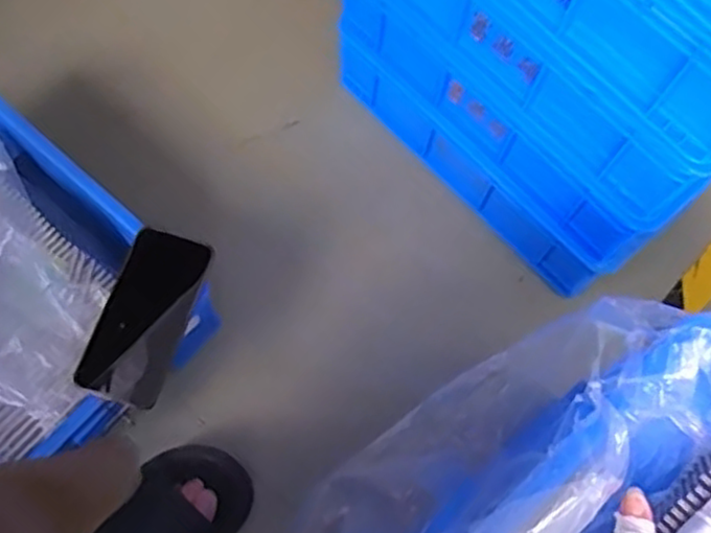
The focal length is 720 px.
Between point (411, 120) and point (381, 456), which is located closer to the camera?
point (381, 456)

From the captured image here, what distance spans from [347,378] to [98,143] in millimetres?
376

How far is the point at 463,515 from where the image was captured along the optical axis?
455mm

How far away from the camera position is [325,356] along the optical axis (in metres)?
0.788

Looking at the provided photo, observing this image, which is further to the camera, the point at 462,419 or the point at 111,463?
the point at 462,419

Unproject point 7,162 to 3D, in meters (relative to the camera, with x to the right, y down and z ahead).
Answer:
(-0.352, -0.105, 0.725)

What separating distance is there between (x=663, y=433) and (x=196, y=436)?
445 millimetres

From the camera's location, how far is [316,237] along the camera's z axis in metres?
0.822

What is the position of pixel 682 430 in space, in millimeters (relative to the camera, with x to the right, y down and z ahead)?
(260, 130, 569)

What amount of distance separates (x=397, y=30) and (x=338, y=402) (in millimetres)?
396

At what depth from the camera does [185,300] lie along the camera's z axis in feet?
2.201

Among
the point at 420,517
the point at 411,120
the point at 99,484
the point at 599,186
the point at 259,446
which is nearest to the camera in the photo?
the point at 99,484

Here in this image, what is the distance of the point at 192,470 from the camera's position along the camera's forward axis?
0.678 metres

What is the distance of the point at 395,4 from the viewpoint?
70.6cm

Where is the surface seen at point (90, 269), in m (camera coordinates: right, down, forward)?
(-0.262, 0.003, 0.707)

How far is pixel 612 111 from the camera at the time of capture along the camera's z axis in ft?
1.857

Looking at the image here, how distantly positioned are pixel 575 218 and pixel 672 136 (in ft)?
0.603

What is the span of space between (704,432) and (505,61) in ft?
1.149

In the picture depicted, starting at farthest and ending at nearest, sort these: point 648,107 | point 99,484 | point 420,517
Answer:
point 648,107 → point 420,517 → point 99,484

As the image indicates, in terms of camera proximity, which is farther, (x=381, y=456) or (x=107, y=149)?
(x=107, y=149)

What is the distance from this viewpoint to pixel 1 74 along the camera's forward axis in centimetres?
90.4

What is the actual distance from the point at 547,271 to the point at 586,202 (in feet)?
0.452

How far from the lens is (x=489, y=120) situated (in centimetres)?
72.2
